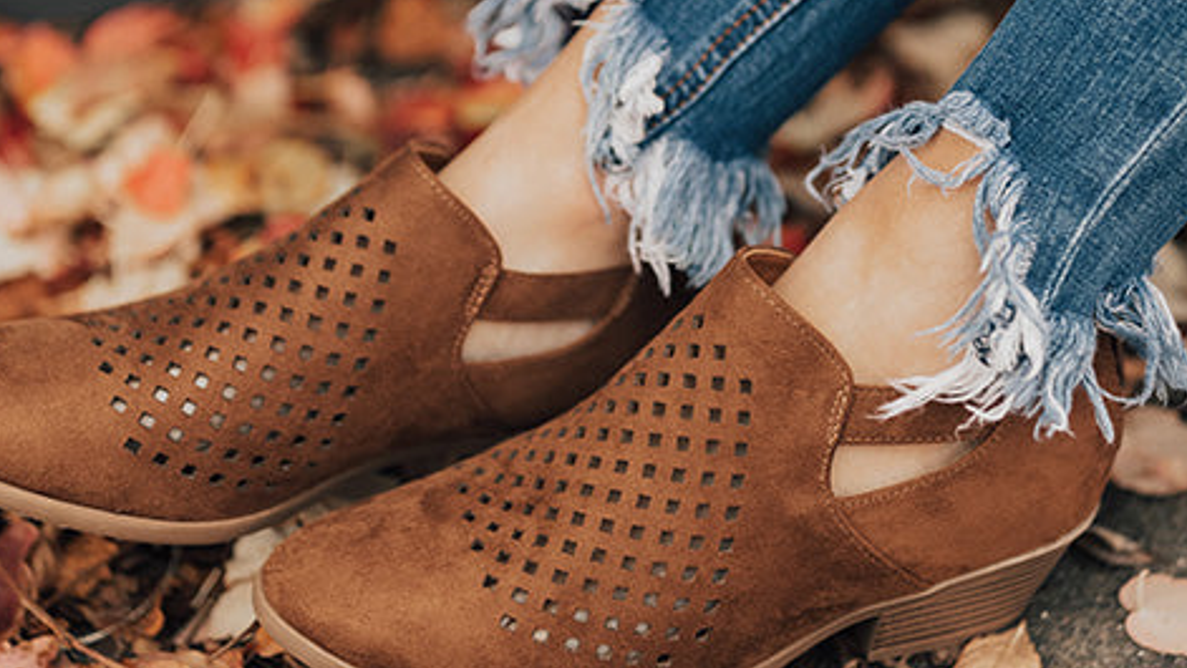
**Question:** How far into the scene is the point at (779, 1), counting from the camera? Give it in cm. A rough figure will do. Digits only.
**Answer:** 84

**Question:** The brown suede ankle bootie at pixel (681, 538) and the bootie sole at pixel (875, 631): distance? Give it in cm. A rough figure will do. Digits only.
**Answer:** 9

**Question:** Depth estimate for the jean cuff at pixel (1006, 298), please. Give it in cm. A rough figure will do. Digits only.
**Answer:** 76

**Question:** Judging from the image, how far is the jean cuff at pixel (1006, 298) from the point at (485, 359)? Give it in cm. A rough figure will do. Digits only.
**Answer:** 18

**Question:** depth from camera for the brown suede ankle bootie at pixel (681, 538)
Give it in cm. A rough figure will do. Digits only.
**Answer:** 78

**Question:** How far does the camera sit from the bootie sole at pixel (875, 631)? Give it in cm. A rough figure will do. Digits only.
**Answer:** 83

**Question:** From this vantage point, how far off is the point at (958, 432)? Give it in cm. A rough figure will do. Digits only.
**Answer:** 79

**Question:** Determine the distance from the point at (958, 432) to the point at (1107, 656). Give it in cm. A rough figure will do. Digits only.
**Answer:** 12

